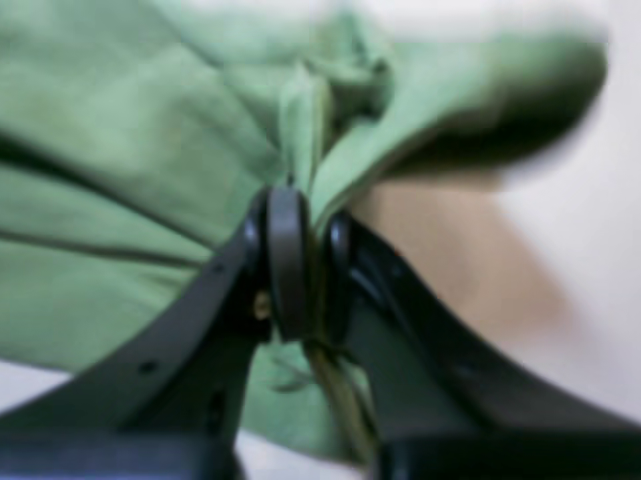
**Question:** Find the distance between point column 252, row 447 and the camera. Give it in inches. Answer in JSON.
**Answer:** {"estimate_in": 6.8}

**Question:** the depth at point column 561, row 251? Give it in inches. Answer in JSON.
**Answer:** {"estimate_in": 7.4}

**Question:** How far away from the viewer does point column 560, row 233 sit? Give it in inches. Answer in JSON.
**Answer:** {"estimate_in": 7.3}

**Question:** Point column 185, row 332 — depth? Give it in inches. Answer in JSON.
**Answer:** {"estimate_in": 2.5}

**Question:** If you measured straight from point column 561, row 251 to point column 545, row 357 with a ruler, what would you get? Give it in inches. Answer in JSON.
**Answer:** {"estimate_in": 2.2}

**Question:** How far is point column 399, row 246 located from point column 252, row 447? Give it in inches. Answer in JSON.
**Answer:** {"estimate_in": 4.7}

